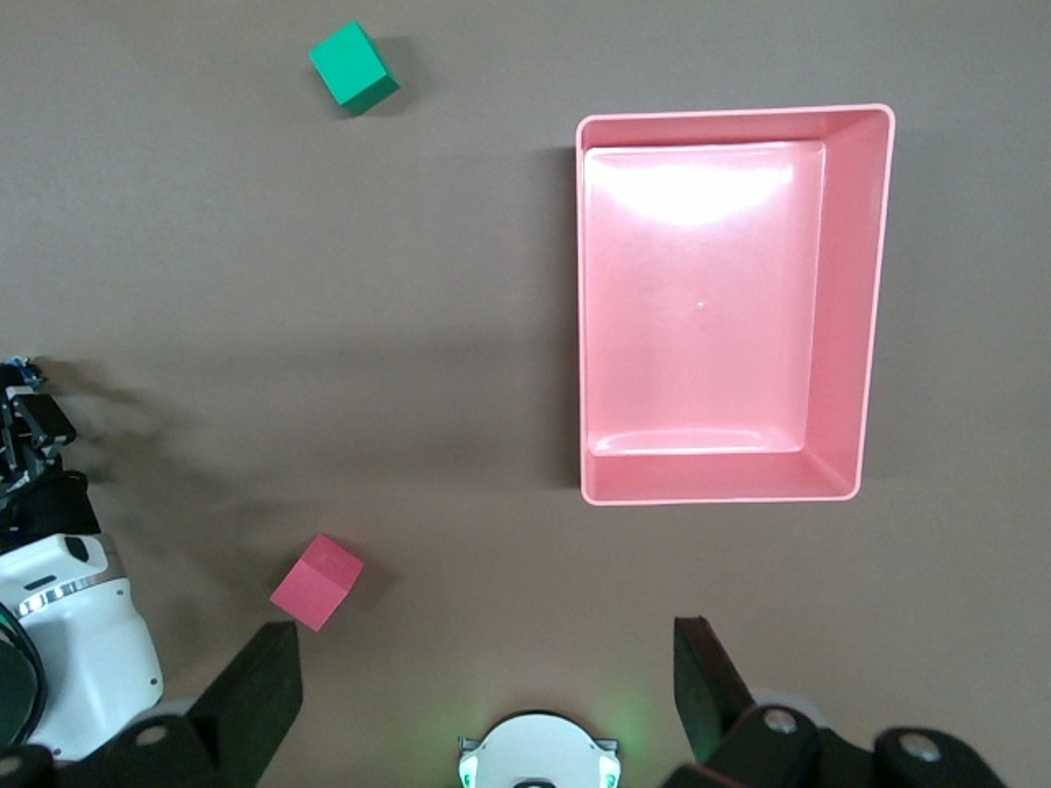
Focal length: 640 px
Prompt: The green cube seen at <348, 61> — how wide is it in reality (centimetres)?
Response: Looks like 5.0 centimetres.

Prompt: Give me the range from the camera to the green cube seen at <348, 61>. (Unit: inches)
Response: Estimated at 20.6 inches.

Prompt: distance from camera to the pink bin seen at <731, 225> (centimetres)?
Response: Estimated at 59.3 centimetres.

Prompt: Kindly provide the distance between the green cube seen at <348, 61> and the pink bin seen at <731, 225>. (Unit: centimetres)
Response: Around 36.5 centimetres.

